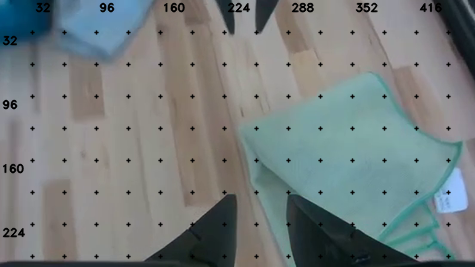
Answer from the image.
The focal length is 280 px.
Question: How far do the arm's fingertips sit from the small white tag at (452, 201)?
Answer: 32.5 cm

